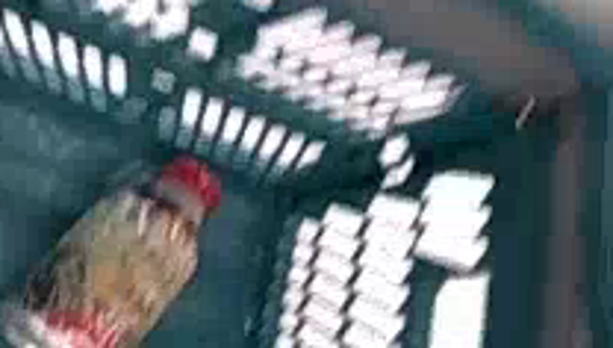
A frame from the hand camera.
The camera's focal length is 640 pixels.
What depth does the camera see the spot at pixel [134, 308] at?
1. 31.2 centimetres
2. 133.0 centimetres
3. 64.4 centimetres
1. 31.2 centimetres

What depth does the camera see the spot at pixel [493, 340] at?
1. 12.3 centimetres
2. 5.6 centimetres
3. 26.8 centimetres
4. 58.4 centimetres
3. 26.8 centimetres

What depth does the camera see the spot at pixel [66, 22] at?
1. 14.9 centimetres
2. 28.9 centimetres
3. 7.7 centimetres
2. 28.9 centimetres

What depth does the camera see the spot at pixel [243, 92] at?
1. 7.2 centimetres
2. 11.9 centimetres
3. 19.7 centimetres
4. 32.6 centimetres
4. 32.6 centimetres

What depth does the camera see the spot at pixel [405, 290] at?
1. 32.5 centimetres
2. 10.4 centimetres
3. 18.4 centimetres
1. 32.5 centimetres

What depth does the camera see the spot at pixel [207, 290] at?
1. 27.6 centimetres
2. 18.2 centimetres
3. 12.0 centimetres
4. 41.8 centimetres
4. 41.8 centimetres

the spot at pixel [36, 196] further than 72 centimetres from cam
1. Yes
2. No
2. No

